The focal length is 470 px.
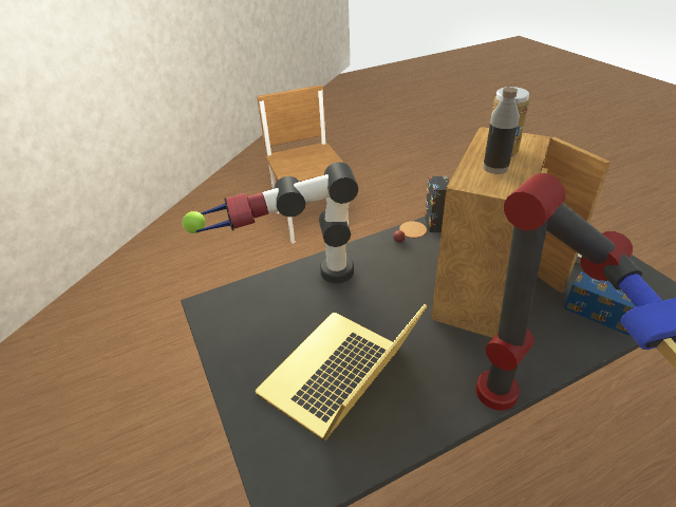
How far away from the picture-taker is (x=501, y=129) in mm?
1057

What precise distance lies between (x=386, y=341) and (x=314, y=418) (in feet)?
0.969

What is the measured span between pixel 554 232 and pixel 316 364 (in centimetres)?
67.3

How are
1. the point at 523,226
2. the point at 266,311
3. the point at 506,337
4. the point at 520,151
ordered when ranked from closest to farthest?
1. the point at 523,226
2. the point at 506,337
3. the point at 520,151
4. the point at 266,311

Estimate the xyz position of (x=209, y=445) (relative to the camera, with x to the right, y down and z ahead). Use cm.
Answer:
(-55.3, 82.6, 203.8)

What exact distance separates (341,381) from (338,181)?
0.525 metres

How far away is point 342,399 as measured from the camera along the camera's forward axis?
1156mm

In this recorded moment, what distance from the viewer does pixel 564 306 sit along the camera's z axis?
136.8cm

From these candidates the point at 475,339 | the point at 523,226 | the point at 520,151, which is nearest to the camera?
the point at 523,226

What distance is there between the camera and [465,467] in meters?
1.915

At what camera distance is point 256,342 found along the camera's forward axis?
4.347ft

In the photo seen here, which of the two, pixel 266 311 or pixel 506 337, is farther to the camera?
pixel 266 311

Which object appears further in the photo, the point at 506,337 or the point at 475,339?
the point at 475,339

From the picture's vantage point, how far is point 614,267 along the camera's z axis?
94.0 centimetres

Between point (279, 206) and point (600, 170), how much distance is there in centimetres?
82.9

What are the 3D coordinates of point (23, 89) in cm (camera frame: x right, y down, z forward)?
(-156.4, -81.8, 235.6)

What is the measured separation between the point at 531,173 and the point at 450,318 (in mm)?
448

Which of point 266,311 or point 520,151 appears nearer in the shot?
point 520,151

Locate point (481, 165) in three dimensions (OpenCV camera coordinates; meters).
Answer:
(0.351, -0.217, 1.162)

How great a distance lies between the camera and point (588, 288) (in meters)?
1.297

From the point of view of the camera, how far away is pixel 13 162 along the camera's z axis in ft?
7.843

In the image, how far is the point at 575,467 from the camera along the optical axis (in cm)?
189.5

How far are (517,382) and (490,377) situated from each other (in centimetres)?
8.7
